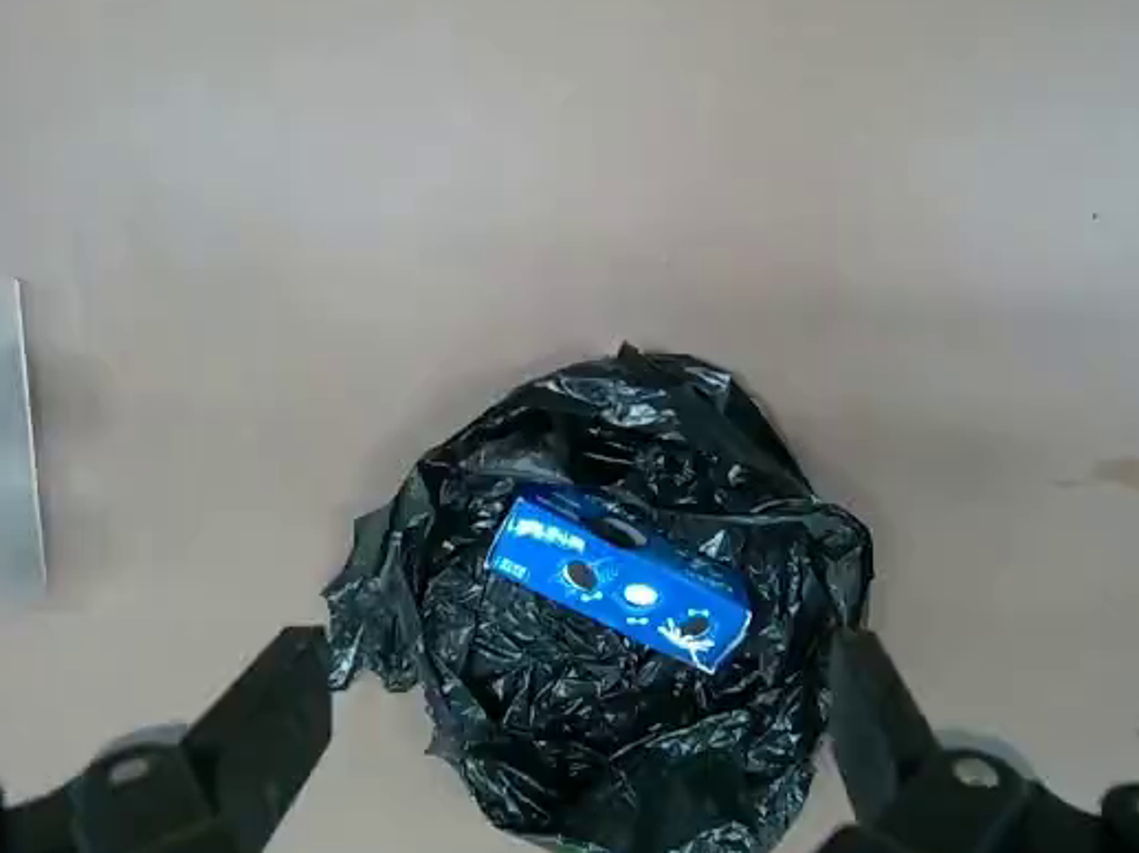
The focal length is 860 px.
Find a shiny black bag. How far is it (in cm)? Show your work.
Position in the image: (605, 750)
Endpoints: (437, 447), (813, 775)
Apparent size = √((813 − 437)² + (775 − 447)²) = 499 px
Real size ≈ 35.1 cm
Distance from the camera = focal length × real size / apparent size = 860 × 35.1 / 499 = 60.5 cm
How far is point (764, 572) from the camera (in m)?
0.62
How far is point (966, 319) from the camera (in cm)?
60.2
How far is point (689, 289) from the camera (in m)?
0.59
